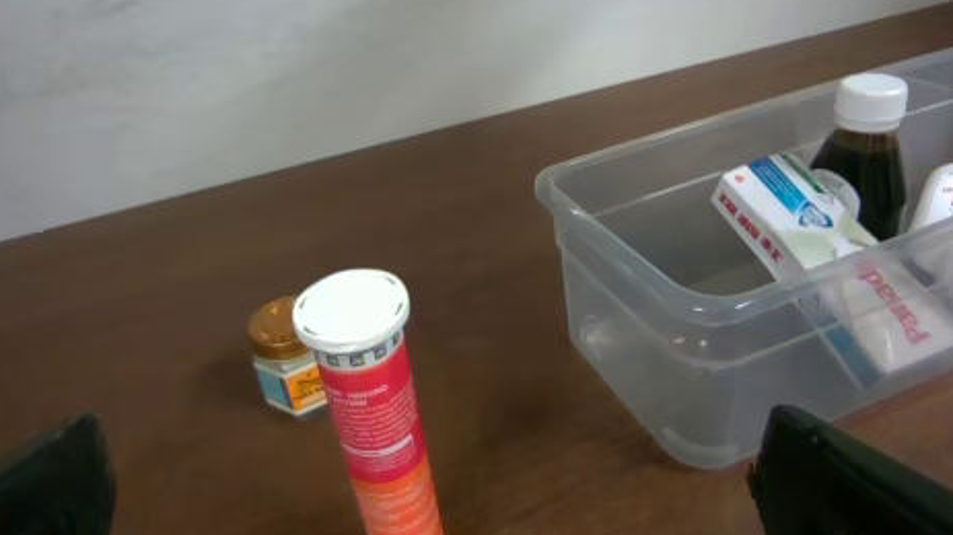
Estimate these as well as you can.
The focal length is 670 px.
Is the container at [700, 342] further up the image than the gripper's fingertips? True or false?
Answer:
True.
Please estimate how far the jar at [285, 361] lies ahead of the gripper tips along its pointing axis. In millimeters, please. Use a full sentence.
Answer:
Counting only the direction the gripper points, the jar at [285, 361] is ahead of the jaw tips by 194 millimeters.
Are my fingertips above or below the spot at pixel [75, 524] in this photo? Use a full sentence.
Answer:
The fingertips appear above the spot at pixel [75, 524] in the photo.
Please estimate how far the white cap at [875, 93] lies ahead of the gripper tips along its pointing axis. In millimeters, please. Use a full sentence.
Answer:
Counting only the direction the gripper points, the white cap at [875, 93] is ahead of the jaw tips by 245 millimeters.
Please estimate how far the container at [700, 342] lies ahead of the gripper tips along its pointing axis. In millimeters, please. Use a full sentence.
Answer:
Counting only the direction the gripper points, the container at [700, 342] is ahead of the jaw tips by 129 millimeters.
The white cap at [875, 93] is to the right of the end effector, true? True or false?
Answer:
True.
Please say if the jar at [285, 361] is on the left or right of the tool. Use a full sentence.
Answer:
Aligning the TCP with the jar at [285, 361] requires a shift to the left.
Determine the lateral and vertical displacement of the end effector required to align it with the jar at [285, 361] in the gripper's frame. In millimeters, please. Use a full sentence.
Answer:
To center the jar at [285, 361] on the tool axis, the gripper moves 77 millimeters left and 141 millimeters down.
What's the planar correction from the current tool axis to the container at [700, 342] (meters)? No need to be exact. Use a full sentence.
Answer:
To center the container at [700, 342] on the tool axis, the gripper moves 0.10 meters right and 0.08 meters down.
